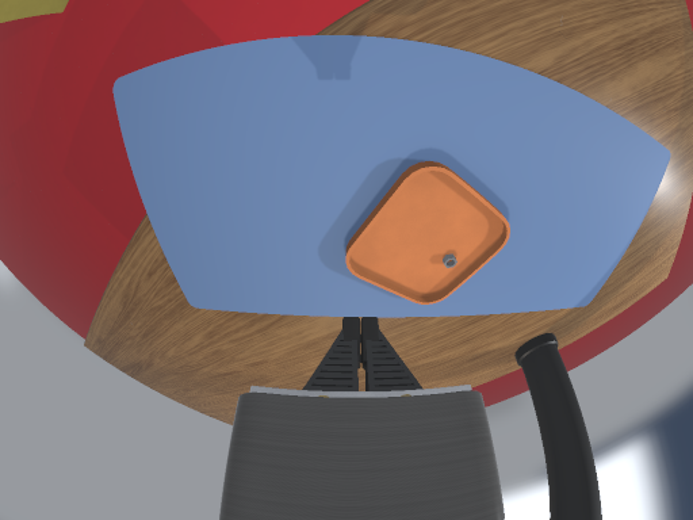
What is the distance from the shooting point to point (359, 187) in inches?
8.65

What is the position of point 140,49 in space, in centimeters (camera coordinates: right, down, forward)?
(-90.8, -92.6, 69.2)

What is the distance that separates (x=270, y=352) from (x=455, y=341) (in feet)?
0.947

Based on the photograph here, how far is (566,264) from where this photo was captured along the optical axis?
276 mm

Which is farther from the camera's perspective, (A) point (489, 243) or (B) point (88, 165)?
(B) point (88, 165)

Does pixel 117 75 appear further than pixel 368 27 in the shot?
Yes

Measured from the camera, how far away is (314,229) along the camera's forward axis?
248 mm

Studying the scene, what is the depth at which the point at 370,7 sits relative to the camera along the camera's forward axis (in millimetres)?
126

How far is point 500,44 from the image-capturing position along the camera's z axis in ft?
0.438

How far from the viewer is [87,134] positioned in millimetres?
900

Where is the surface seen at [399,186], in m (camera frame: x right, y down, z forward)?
(0.042, -0.058, 0.205)

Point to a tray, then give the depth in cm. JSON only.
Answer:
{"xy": [427, 234], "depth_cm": 24.7}

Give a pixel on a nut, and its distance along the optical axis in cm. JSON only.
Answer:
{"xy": [450, 263], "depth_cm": 26.7}

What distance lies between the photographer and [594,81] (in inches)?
5.23

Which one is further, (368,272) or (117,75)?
(117,75)

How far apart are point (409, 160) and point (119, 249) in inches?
80.67

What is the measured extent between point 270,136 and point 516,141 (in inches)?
7.95

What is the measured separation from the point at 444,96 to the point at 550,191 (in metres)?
0.147

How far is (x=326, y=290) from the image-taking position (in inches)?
11.87
